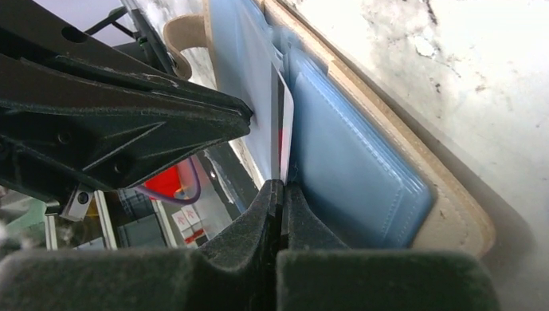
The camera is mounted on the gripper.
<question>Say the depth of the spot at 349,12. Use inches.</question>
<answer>3.3 in.</answer>
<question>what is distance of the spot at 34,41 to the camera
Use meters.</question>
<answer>0.138 m.</answer>
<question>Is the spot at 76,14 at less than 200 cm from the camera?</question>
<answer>Yes.</answer>
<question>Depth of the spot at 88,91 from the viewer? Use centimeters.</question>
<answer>13.9 cm.</answer>
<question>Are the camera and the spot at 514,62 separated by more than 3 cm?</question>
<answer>Yes.</answer>
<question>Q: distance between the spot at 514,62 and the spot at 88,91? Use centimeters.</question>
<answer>14.1 cm.</answer>
